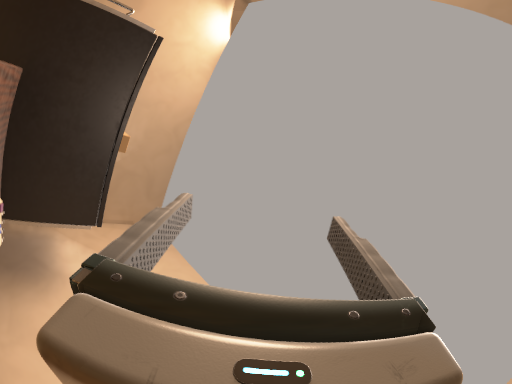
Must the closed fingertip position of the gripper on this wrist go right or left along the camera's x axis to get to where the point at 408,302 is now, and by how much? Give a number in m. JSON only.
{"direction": "right", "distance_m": 0.057}

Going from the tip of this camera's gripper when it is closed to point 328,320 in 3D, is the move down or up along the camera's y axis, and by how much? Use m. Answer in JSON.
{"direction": "down", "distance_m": 0.018}

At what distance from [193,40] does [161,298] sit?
9.346ft

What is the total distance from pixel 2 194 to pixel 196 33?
2.451 metres

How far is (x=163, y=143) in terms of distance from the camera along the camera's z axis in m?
2.533

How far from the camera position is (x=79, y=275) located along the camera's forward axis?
0.234 feet

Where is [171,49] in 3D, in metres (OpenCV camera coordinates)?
(-0.920, -1.552, 2.066)

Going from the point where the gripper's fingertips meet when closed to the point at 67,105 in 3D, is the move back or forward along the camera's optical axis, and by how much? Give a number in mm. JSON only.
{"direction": "forward", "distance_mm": 748}

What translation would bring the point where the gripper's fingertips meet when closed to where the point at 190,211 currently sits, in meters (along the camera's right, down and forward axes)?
(-0.064, -0.006, -0.007)

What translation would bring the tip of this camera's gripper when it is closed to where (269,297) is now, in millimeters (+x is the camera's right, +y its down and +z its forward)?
(-1, 13, -134)

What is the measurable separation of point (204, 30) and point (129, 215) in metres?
2.416

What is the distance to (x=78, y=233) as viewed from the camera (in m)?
1.881

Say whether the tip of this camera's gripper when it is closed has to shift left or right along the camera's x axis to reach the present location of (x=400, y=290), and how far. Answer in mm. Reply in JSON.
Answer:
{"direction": "right", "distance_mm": 70}

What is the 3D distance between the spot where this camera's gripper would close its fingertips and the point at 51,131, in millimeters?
1450

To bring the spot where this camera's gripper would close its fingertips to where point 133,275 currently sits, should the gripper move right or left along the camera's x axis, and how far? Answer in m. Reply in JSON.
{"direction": "left", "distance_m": 0.048}

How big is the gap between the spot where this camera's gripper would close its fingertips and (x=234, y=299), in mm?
139

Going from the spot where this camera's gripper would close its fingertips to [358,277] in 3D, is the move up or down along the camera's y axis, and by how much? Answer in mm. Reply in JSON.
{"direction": "down", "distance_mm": 32}

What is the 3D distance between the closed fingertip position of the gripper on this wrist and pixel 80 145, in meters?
1.448

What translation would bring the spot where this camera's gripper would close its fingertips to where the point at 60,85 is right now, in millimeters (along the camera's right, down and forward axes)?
(-1108, -624, 664)

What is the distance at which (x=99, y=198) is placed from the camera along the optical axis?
4.400 feet
